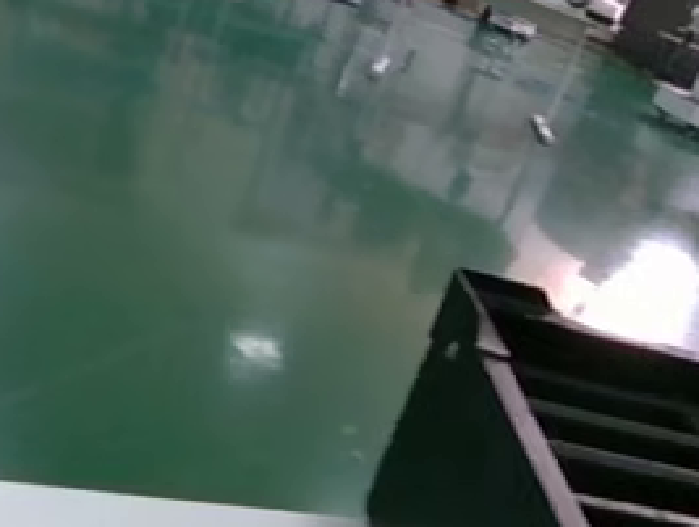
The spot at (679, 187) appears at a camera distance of 518 centimetres.
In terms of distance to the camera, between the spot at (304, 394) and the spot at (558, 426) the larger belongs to the spot at (304, 394).
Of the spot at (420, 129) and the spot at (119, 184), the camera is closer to the spot at (119, 184).
